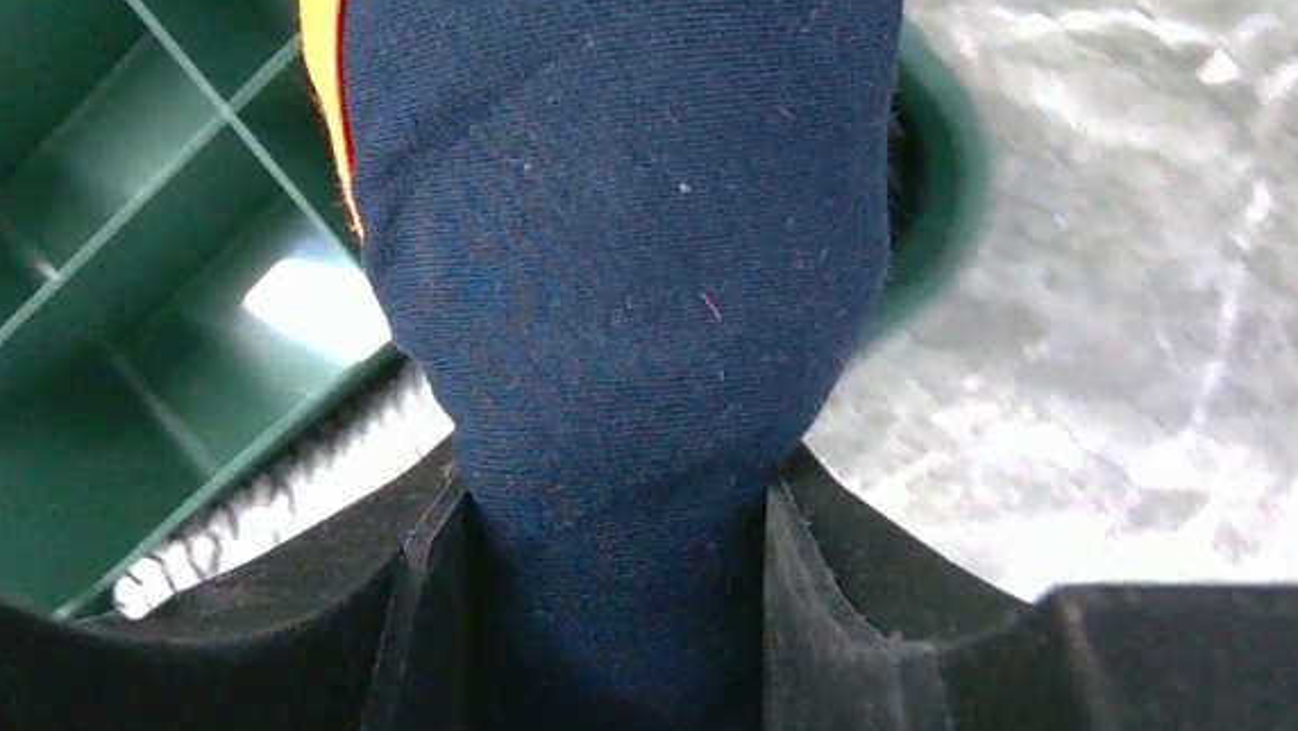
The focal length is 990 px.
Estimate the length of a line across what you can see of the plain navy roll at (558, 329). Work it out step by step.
Real size ≈ 4.9 cm
Edge pixels: (391, 327), (860, 335)
Size in pixels = √((860 − 391)² + (335 − 327)²) = 469 px
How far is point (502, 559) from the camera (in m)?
0.105
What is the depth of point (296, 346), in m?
0.292
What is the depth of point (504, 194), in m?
0.097
